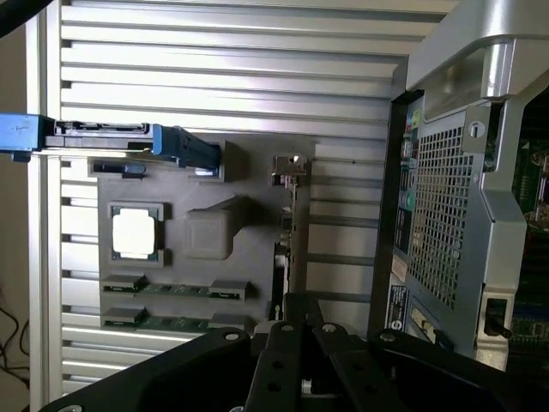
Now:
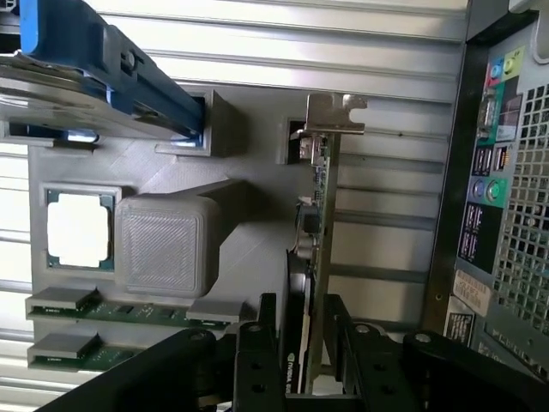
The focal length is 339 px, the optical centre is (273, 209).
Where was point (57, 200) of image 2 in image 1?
[119, 213]
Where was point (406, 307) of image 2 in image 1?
[362, 284]
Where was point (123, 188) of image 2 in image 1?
[164, 204]
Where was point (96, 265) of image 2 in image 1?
[145, 257]
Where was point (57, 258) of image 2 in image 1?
[119, 253]
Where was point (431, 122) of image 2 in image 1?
[373, 152]
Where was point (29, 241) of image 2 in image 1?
[97, 243]
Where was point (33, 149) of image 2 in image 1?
[101, 179]
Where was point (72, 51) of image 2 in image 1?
[169, 149]
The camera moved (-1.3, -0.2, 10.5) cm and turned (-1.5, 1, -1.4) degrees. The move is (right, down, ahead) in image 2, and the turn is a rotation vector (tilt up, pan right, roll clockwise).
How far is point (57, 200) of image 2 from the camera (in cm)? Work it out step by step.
In image 1: (119, 213)
Lens distortion: small
Corrected for the turn = (119, 213) rotated by (1.5, -1, 1.4) degrees = (112, 200)
Parallax in x = 112 - 57 = 55 px
Pixels from centre = 112 - 273 = -161 px
Depth = (focal length · move right - pixels from centre · move ahead) / parallax = (339 · (-1.3) - (-161) · 10.5) / 55 = (-440.7 - (-1690.5)) / 55 = 1249.8 / 55 = 22.7 cm
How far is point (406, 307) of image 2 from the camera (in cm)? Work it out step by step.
In image 1: (362, 284)
Lens distortion: small
Corrected for the turn = (362, 284) rotated by (1.5, -1, 1.4) degrees = (354, 276)
Parallax in x = 354 - 406 = -52 px
Pixels from centre = 354 - 273 = 81 px
Depth = (focal length · move right - pixels from centre · move ahead) / parallax = (339 · (-1.3) - 81 · 10.5) / (-52) = (-440.7 - 850.5) / (-52) = -1291.2 / (-52) = 24.8 cm
